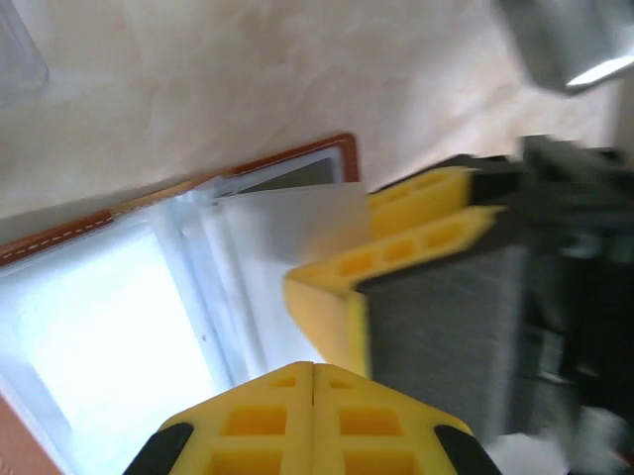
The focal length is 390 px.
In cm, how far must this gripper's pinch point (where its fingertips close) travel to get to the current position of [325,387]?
1.7

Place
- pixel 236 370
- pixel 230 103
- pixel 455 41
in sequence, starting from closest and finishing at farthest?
pixel 230 103 < pixel 236 370 < pixel 455 41

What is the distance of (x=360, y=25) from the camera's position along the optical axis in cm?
15.5

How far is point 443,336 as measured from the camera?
8.7 centimetres

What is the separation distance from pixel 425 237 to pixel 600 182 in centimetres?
4.2

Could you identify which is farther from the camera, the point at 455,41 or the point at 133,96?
the point at 455,41

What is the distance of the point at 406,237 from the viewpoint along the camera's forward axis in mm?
101

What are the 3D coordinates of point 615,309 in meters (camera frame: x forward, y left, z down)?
(0.080, -0.063, 0.014)

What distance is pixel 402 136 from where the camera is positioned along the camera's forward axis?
189mm

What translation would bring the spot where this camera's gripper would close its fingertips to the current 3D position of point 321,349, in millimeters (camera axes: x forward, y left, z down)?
(17, -2, -3)

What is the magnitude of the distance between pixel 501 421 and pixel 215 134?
12.1 cm

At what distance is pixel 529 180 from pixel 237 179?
0.321ft

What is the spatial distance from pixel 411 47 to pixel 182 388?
0.580 ft

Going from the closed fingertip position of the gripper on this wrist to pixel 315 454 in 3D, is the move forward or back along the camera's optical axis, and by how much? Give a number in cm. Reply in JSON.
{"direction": "back", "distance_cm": 3.8}

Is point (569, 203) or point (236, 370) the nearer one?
point (569, 203)

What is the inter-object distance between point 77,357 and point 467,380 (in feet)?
0.396

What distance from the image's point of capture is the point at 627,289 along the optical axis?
0.254 ft

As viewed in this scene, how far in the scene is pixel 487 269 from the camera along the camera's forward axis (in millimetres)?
79

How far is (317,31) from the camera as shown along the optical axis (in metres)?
0.145

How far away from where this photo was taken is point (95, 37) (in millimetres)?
106

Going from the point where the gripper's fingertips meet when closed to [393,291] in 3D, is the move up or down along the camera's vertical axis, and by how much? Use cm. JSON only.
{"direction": "up", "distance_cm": 2.3}

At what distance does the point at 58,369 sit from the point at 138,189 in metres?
0.065

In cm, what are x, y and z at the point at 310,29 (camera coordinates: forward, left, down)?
(14.3, 0.0, -7.8)

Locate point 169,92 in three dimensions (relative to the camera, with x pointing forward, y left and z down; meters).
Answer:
(0.122, 0.044, -0.047)

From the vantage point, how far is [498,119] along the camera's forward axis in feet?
0.764

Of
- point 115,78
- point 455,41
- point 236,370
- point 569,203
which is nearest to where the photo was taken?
point 569,203

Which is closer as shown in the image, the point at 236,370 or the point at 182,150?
the point at 182,150
